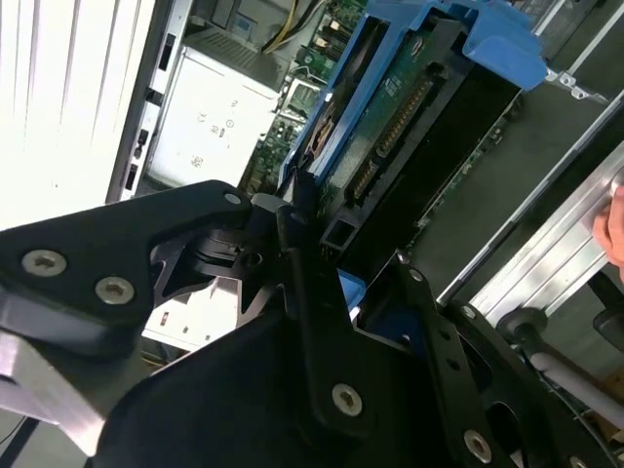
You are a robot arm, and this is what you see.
Operator: The point at [592, 356] and the point at [107, 268]: which is further from the camera? Use a full sentence.
Robot: Measured from the camera, the farther of the point at [592, 356] and the point at [107, 268] is the point at [592, 356].
Operator: Let me know the depth of the point at [158, 185]. In centimetres, please. Use a full sentence.
Robot: Along the camera's viewing axis, the point at [158, 185] is 34.9 cm out.
Operator: How far is the point at [592, 356] from the point at [331, 224] (centimetres)? Use a full sentence.
Robot: Going straight from the point at [592, 356] to the point at [331, 224] covers 241.1 cm.
Operator: Can you estimate how far the point at [160, 394] is from the point at [107, 268] (centimetres)? Use a full sentence.
Robot: The direct distance between the point at [107, 268] and the point at [160, 394] works out to 2.6 cm.
Operator: How far from the camera would you say the point at [160, 394] is (centimetres)? Use a full sentence.
Robot: The distance between the lens and the point at [160, 394] is 5.9 cm.
Operator: How far away from the viewer does the point at [331, 224] sit (centimetres)? Use a full sentence.
Robot: From where the picture was taken, the point at [331, 224] is about 11.3 cm away.
Operator: How far back from the lens is the point at [516, 337] (centimetres)? Use a full sentence.
Robot: In this image, the depth of the point at [516, 337] is roughly 63.7 cm.
Operator: depth of the point at [436, 355]
In centimetres, please. Use a full sentence.
Robot: By my estimate, the point at [436, 355] is 8.6 cm from the camera.
